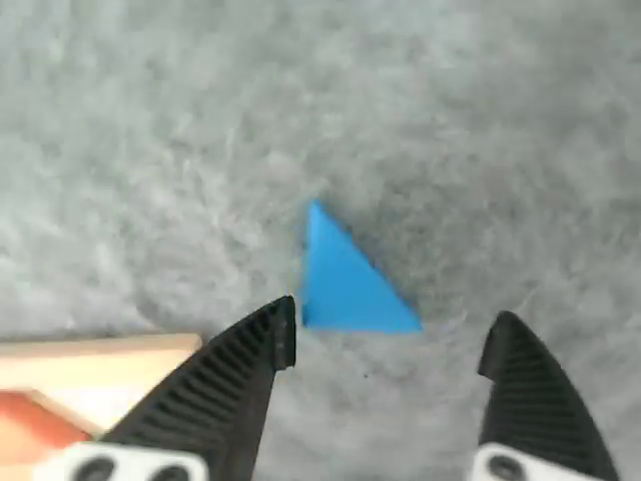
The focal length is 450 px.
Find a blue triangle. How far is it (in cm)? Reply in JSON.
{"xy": [345, 283], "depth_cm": 13.3}
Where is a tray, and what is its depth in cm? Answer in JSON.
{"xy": [109, 354], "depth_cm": 13.6}
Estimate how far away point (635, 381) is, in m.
0.152
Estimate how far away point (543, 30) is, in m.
0.117
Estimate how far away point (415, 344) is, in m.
0.148
